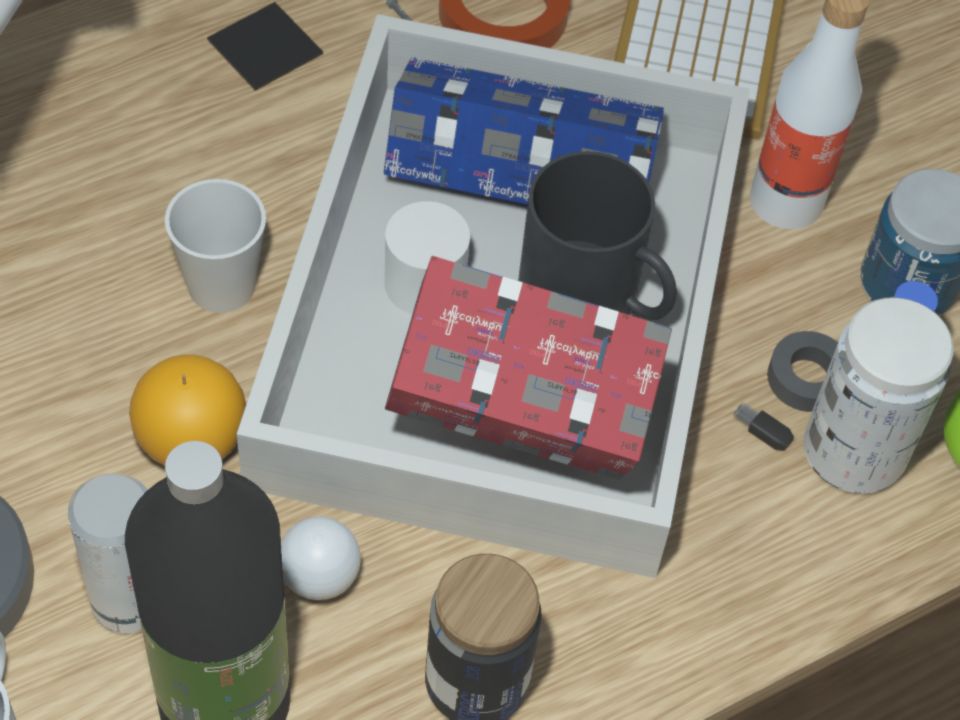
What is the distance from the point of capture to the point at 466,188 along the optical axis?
1509mm

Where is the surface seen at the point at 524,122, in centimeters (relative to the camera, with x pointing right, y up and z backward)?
(3.4, 17.9, -147.4)

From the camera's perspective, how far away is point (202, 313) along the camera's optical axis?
147.2 centimetres

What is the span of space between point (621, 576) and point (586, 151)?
12.29 inches

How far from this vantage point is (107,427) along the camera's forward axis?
1.413 m

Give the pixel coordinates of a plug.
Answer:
(765, 427)

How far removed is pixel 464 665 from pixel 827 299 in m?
0.468

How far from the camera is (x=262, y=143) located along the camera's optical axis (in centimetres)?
156.5

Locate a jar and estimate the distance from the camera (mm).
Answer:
(482, 638), 1200 mm

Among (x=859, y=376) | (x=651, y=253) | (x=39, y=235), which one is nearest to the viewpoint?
(x=859, y=376)

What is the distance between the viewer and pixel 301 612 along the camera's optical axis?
1341 mm

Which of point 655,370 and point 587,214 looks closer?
point 655,370

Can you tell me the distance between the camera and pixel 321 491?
4.496 feet

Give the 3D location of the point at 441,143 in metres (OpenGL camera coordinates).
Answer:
(-0.029, 0.166, -1.494)

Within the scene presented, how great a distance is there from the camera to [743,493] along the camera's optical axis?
1413 mm

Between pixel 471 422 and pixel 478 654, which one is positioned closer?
pixel 478 654

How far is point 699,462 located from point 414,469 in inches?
9.02

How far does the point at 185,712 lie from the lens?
48.04 inches

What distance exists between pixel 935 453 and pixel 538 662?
34.4 centimetres
